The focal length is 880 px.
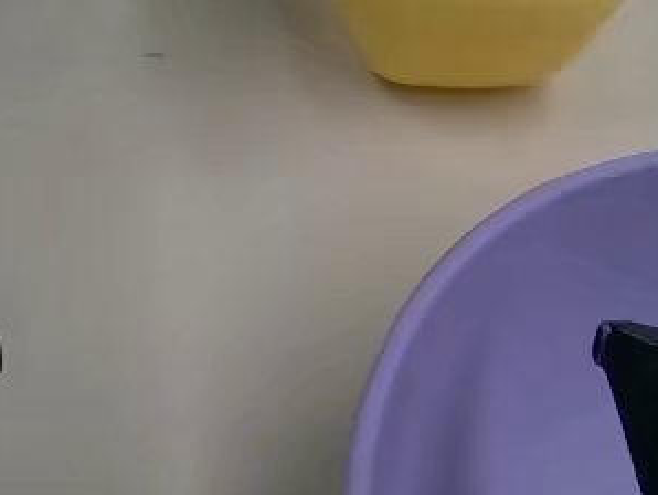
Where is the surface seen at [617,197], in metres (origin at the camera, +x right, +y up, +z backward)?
(0.039, 0.007, -0.123)

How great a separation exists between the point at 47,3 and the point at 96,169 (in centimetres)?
5.6

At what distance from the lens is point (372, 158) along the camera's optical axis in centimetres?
18.8

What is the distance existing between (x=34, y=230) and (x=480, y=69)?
0.327 ft

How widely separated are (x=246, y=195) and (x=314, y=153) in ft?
0.064

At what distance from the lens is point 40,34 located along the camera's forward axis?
0.668 ft

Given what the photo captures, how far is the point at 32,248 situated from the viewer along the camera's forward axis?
0.165m

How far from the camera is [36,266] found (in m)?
0.162

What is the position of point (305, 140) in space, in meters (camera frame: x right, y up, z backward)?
(-0.005, 0.023, -0.191)

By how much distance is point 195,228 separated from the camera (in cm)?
17.2

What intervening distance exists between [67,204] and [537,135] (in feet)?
0.333

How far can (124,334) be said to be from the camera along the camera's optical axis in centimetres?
15.3

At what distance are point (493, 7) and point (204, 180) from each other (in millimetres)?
68

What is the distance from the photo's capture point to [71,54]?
0.658ft

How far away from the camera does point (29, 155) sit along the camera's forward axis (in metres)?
0.180

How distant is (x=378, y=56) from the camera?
0.193 m

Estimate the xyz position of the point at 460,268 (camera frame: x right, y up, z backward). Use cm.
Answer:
(1.6, -0.3, -10.8)

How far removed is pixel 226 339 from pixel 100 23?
9.6 cm
